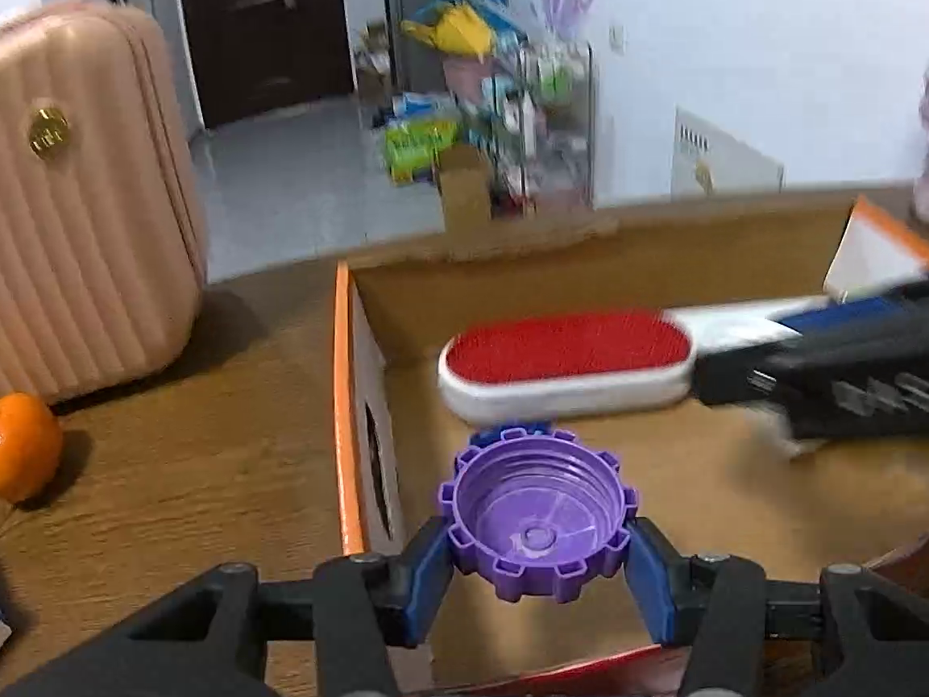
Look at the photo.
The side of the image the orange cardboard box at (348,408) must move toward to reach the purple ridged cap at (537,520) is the right.
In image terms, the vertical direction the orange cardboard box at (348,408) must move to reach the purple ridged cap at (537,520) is down.
